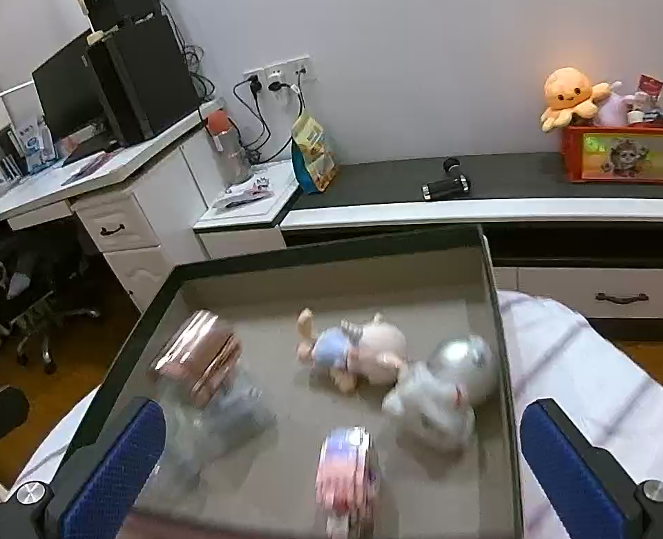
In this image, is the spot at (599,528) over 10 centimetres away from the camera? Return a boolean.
False
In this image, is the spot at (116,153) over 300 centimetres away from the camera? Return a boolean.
False
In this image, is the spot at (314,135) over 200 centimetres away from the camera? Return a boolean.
False
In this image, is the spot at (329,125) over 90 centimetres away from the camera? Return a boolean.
True
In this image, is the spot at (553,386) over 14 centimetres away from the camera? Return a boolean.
True
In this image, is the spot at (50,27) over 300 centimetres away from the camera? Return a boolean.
False
